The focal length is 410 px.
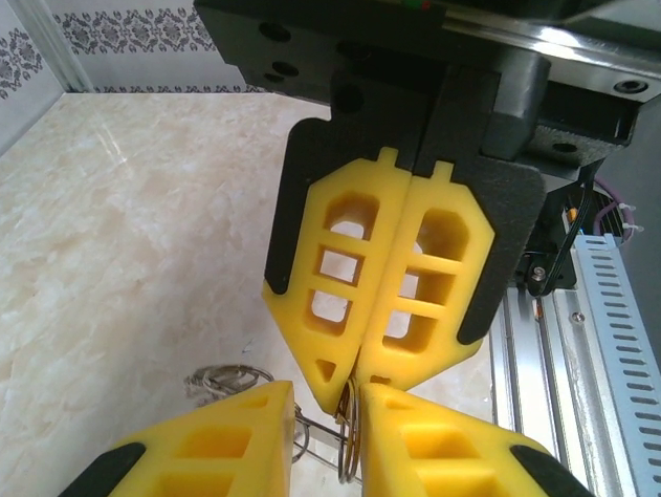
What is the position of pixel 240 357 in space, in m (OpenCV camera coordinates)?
(-0.083, 0.099, 0.375)

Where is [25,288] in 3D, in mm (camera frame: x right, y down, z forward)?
(-341, 45, 450)

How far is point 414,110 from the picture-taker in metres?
0.084

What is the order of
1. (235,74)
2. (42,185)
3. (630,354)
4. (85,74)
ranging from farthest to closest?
(85,74)
(235,74)
(42,185)
(630,354)

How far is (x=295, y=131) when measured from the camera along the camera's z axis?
0.085 m

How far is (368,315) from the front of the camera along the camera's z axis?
0.092 metres

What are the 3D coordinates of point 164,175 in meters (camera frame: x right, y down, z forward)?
(-0.225, -0.099, 0.555)

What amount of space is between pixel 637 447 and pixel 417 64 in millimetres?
351

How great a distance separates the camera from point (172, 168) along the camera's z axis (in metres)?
0.564

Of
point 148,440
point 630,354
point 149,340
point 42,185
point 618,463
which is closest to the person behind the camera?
point 148,440

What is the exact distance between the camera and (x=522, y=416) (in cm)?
32.2

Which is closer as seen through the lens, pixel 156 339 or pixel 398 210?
pixel 398 210

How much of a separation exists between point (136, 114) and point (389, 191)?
695 mm

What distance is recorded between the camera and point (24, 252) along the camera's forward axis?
48.7 centimetres

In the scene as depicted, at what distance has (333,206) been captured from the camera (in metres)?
0.090

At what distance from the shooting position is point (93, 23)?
2.303 ft

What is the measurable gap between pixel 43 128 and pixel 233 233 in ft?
1.469

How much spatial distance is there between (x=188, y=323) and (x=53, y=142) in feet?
1.464

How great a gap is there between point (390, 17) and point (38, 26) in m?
0.877

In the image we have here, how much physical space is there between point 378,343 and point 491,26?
0.069 metres

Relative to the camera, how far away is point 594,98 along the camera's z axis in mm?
99

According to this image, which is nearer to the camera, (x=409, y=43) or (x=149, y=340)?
(x=409, y=43)

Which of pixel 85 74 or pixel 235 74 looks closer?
pixel 235 74
